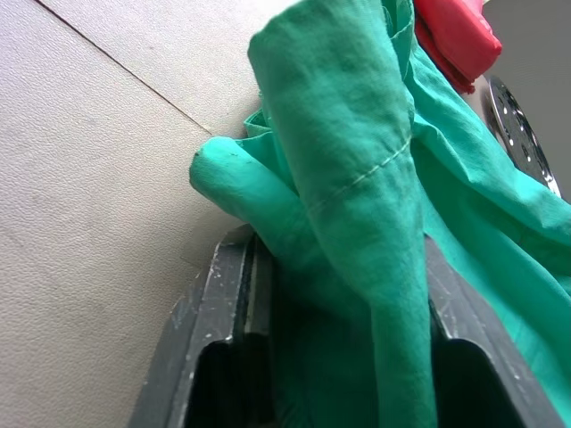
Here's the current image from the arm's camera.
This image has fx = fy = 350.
Prompt: depth from camera for point column 400, row 185
A. 37 mm B. 22 mm C. 100 mm D. 61 mm
Response: D. 61 mm

Prompt: Give the depth of point column 153, row 135 relative to the camera.
A. 110 mm B. 215 mm C. 56 mm
Response: A. 110 mm

Prompt: Kindly provide the distance between point column 171, row 206 and point column 25, row 216.
A. 149 mm B. 17 mm C. 35 mm D. 73 mm
Response: C. 35 mm

